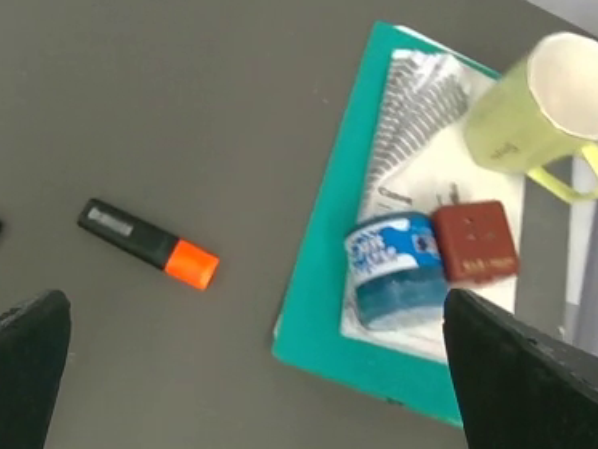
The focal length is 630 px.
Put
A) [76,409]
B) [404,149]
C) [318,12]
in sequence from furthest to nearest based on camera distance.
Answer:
[318,12] > [404,149] > [76,409]

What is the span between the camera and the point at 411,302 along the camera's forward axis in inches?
16.81

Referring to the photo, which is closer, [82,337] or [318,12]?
[82,337]

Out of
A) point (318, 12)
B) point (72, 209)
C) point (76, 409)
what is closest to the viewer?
point (76, 409)

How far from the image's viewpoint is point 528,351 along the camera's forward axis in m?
0.105

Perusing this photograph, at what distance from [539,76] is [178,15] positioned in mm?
289

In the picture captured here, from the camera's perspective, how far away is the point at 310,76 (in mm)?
538

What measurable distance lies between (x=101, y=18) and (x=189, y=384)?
0.299m

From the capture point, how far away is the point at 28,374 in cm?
12.1

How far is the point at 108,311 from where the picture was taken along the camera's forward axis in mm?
452

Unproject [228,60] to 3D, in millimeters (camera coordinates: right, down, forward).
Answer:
(-59, -138, 522)

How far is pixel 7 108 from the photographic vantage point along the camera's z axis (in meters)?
0.465

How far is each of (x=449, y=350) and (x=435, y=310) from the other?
29.4 centimetres

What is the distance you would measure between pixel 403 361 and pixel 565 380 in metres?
0.401

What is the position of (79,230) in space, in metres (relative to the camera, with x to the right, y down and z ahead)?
(-0.163, 0.004, 0.459)

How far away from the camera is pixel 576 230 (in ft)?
1.807

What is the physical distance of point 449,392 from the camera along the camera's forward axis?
48.6cm

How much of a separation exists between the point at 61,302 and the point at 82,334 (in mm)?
324

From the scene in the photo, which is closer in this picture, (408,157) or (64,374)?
(64,374)

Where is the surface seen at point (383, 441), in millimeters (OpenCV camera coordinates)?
(64, 165, 483)

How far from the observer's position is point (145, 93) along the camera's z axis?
0.497 metres

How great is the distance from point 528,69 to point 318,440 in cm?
30.7

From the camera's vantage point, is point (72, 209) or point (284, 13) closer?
point (72, 209)
